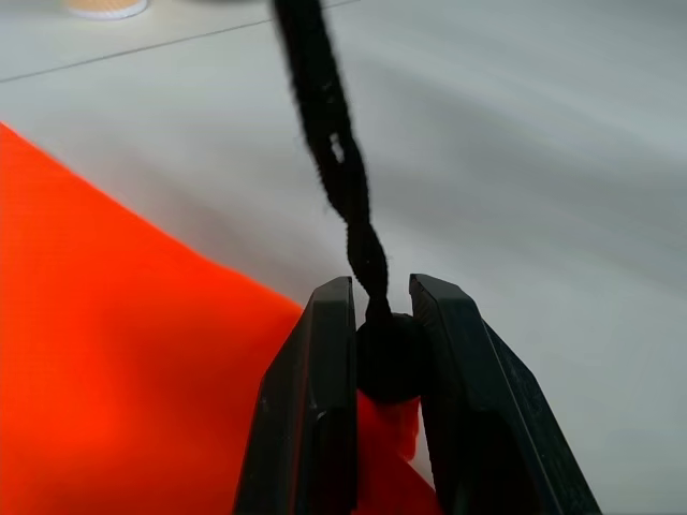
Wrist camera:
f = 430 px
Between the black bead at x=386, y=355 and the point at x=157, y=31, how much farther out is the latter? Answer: 208mm
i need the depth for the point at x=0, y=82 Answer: 233mm
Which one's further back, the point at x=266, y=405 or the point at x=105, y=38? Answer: the point at x=105, y=38
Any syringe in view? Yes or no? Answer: no
